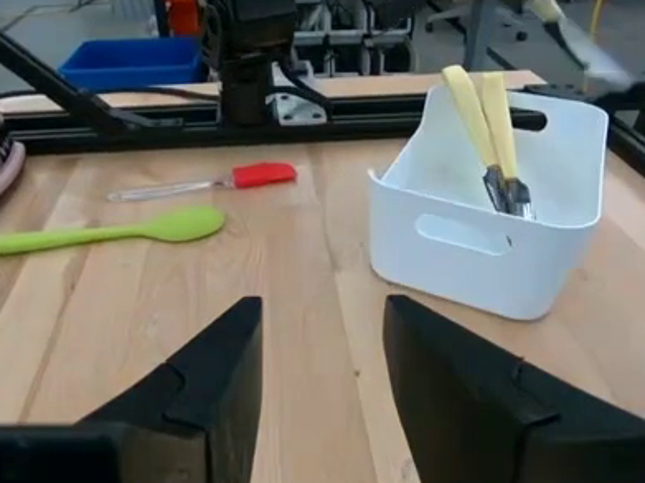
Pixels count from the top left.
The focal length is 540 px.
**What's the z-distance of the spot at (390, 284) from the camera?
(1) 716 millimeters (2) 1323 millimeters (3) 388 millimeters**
3

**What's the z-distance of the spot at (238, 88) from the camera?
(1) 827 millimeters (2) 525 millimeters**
2

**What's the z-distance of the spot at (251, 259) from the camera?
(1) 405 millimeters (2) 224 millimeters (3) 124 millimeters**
1

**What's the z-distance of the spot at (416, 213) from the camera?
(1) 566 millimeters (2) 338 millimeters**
2

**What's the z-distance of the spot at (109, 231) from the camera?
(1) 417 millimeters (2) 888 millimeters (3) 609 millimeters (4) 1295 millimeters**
1

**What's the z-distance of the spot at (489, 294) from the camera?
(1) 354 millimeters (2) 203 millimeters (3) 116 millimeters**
1

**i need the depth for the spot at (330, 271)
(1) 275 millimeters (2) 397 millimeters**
2

